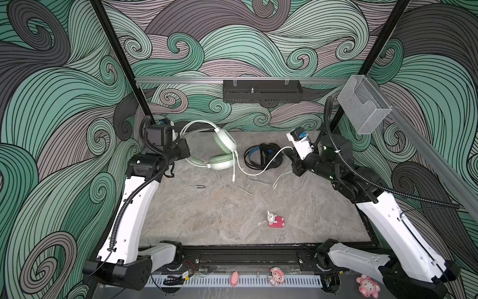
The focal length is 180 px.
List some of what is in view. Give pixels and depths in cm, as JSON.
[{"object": "pink white doll toy", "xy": [276, 277], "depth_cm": 68.5}, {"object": "black base rail", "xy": [310, 254], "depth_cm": 75.9}, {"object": "small pink figure toy", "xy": [234, 277], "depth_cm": 70.5}, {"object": "pink pig plush toy", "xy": [366, 282], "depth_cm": 67.5}]
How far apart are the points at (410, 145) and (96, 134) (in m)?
1.22
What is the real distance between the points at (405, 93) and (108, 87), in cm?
126.2
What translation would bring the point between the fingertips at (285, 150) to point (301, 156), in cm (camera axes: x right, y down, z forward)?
2.1, 1.7, -10.3
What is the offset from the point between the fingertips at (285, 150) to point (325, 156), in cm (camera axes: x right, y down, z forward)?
5.1, 1.3, -18.4
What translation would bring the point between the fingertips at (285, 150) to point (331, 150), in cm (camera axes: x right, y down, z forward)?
5.5, -0.4, -20.5
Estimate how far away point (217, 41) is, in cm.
85.5
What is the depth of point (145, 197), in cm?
42.4
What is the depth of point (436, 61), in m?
0.62
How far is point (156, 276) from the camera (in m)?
0.71
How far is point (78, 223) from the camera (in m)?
0.65
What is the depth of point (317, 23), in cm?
80.6
